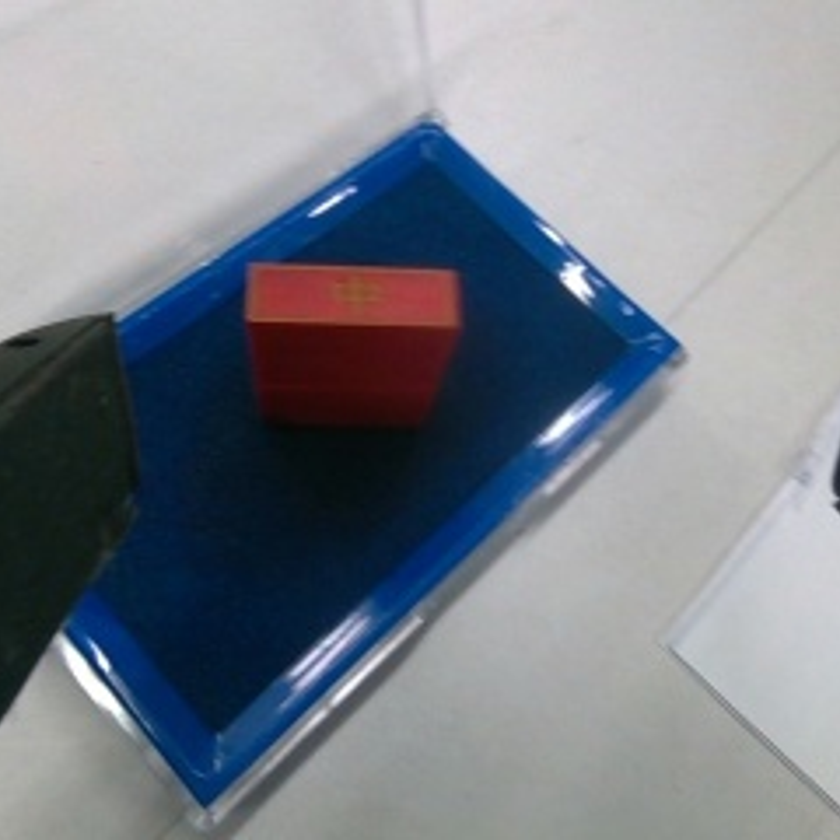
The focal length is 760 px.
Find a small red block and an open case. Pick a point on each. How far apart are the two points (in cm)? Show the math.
Small red block: pixel (351, 344), depth ≈ 12.4 cm
Open case: pixel (271, 579), depth ≈ 14.1 cm
Offset in the image plane ≈ 4.5 cm
Depth offset = 14.1 - 12.4 = 1.7 cm
Total distance = sqrt(offset in the image plane^2 + depth offset^2) = sqrt(4.5^2 + 1.7^2) = 4.8 cm
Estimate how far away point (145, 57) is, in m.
0.204
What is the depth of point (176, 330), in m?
0.157
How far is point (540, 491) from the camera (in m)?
0.156
